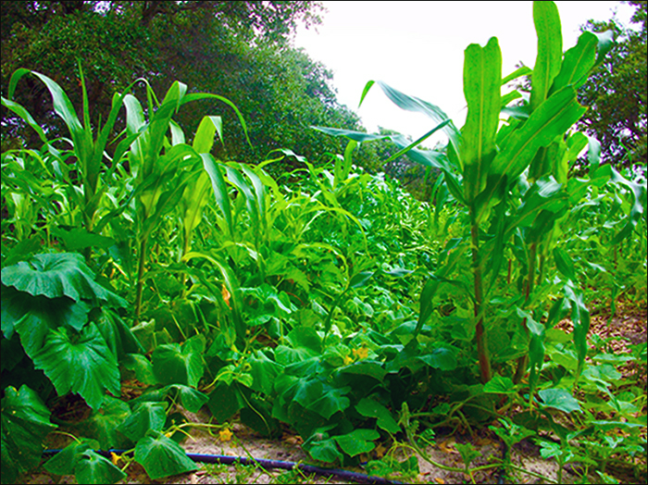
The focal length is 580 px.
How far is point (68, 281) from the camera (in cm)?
157.5
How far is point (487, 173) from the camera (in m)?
1.678
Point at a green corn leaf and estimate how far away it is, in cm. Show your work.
Location: (480, 113)
Endpoints: (471, 202), (493, 37)
Span in the image = sqrt((493 - 471)**2 + (202 - 37)**2) = 166 px
Real span ~ 46.1 cm
Distance = focal length * real span / span in the image = 580 * 46.1 / 166 = 161.1 cm
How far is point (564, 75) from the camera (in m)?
1.652
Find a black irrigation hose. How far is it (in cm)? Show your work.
Location: (265, 464)
Endpoints: (45, 450), (401, 483)
Span in the image = sqrt((401 - 45)**2 + (483 - 450)**2) = 358 px
Real span ~ 97.3 cm
Distance = focal length * real span / span in the image = 580 * 97.3 / 358 = 157.6 cm
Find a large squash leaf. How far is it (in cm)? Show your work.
Location: (80, 364)
Endpoints: (45, 339), (118, 392)
Span in the image = sqrt((118 - 45)**2 + (392 - 339)**2) = 90 px
Real span ~ 24.2 cm
Distance = focal length * real span / span in the image = 580 * 24.2 / 90 = 156.0 cm
